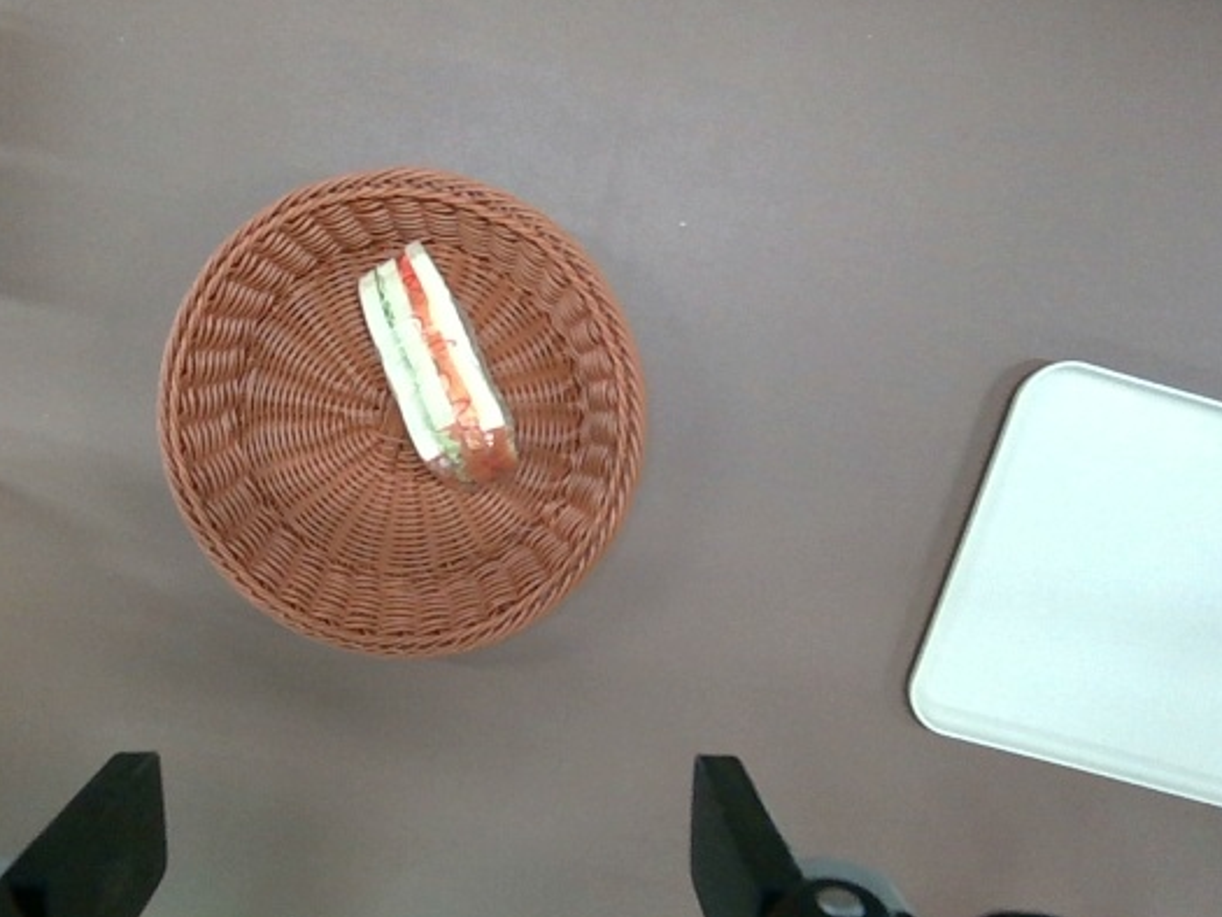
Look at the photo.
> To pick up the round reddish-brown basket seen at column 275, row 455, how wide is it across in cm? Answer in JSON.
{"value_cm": 29.0}
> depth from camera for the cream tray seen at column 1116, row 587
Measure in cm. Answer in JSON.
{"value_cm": 61.2}
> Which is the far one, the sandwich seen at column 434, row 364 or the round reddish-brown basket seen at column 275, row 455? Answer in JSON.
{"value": "round reddish-brown basket"}
